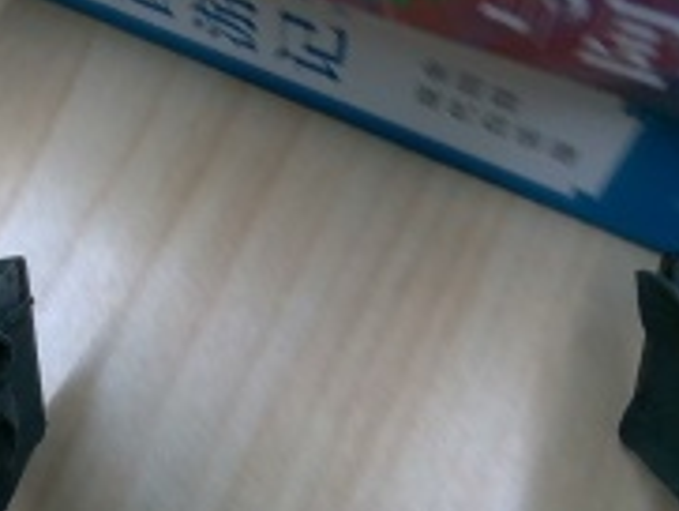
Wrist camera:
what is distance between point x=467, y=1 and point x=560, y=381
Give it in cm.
4.9 centimetres

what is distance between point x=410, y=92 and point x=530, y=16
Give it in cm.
2.9 centimetres

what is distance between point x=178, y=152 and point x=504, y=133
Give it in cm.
4.6 centimetres

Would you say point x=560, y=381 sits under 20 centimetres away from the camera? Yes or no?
yes

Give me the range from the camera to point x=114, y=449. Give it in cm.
9.7 centimetres

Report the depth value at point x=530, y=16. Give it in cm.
8.2 centimetres

